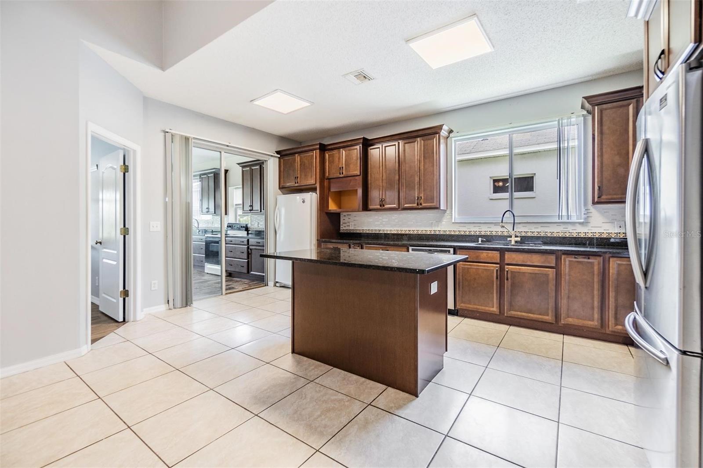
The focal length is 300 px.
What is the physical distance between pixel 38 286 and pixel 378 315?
8.96 ft

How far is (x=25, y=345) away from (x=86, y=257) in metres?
0.78

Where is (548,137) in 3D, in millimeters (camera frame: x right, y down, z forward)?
(2443, -1198, 3768)

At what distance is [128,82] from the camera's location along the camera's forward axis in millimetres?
3494

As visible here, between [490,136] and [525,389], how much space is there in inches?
128

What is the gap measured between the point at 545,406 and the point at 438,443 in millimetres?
822

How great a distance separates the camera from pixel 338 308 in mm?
2404

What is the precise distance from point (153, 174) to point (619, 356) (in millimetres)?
5402

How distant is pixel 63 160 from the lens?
8.44 feet

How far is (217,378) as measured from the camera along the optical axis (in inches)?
89.1

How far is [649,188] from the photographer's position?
1.33 metres

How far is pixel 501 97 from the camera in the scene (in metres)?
3.94

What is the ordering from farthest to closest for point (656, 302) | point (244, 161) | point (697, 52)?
point (244, 161), point (656, 302), point (697, 52)

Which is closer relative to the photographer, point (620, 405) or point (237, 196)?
point (620, 405)

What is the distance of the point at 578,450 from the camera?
5.02 feet

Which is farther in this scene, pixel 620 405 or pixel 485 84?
pixel 485 84

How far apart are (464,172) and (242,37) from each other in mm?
3207

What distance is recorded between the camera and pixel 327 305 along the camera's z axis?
2477 mm

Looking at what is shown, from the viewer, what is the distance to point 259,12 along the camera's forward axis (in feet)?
7.75

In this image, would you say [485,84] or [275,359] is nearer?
[275,359]

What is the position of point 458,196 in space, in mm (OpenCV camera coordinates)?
(1556, -538, 4410)

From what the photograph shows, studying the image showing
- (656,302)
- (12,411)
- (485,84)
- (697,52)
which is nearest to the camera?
(697,52)

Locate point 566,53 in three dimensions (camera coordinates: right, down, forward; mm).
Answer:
(2041, -1716, 2891)
